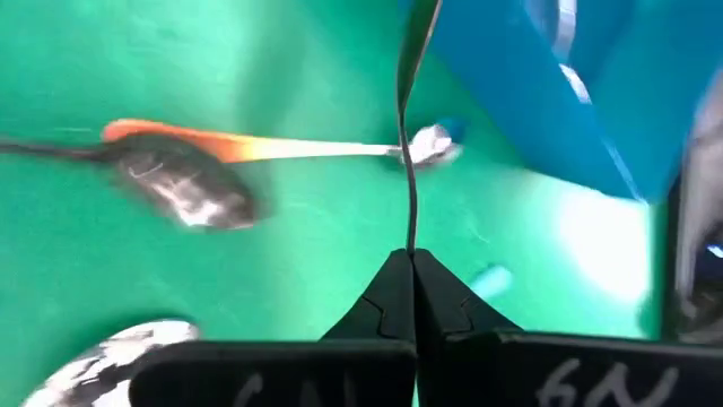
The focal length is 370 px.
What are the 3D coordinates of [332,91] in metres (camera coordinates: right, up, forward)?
(-0.016, 0.057, 0.183)

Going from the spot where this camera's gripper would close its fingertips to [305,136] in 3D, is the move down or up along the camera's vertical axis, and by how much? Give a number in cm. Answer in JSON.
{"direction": "up", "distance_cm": 5.2}

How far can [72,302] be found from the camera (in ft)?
0.460

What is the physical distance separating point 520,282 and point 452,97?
17.0 centimetres

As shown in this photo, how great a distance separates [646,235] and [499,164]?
0.211 meters

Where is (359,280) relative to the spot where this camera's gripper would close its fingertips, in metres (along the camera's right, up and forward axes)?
(-0.013, -0.026, 0.105)

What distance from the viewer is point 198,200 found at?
15.9 centimetres

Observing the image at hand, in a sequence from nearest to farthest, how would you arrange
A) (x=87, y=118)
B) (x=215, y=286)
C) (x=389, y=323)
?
1. (x=389, y=323)
2. (x=87, y=118)
3. (x=215, y=286)

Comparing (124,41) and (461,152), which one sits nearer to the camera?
(124,41)

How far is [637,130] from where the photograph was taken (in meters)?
0.231

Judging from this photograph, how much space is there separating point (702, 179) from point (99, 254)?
44.1 cm

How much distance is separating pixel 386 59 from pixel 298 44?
5.1 cm

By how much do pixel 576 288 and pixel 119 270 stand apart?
0.361 metres

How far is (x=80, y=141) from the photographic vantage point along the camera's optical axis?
0.133 m

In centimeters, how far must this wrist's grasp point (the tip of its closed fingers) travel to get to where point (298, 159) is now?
9.3

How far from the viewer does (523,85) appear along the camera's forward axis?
0.183 metres

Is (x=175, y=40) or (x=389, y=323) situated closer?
(x=389, y=323)

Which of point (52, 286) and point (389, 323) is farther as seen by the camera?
point (52, 286)

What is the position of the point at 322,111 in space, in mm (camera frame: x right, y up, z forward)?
(-21, 46, 182)

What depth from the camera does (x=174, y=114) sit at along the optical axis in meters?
0.148

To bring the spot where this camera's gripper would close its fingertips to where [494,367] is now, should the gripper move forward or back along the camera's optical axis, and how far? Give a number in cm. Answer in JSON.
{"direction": "back", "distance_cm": 6.2}

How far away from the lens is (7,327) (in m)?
0.131

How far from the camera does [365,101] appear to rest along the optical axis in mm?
194

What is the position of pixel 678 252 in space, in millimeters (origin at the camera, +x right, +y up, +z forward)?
(292, -44, 337)

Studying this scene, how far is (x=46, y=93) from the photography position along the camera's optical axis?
126 millimetres

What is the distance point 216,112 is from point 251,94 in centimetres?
1.7

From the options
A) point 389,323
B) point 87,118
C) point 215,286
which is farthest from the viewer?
point 215,286
